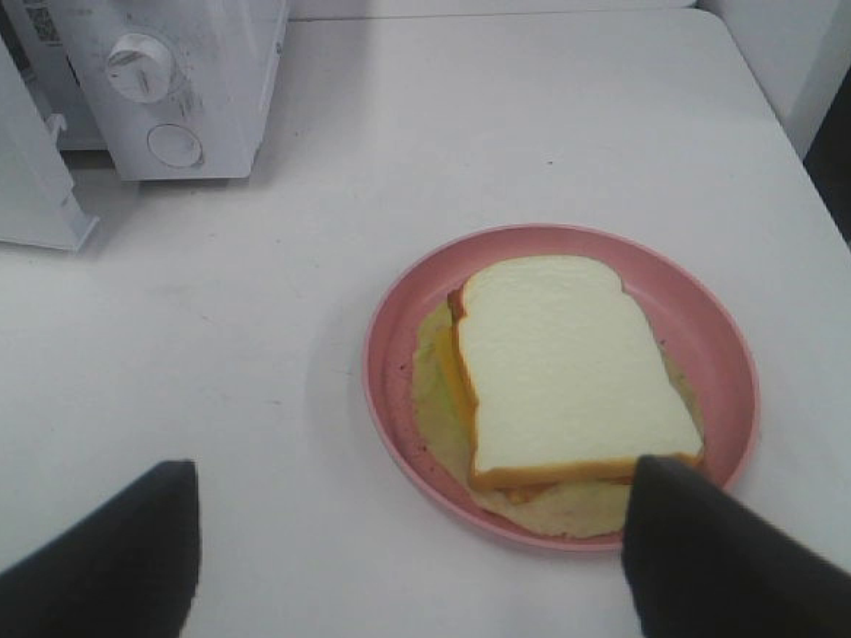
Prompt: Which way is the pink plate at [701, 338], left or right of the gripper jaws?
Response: Right.

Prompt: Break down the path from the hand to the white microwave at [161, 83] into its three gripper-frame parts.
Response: Left: 14.3 cm, up: 4.9 cm, forward: 36.5 cm.

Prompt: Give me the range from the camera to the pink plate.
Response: 42.0 cm.

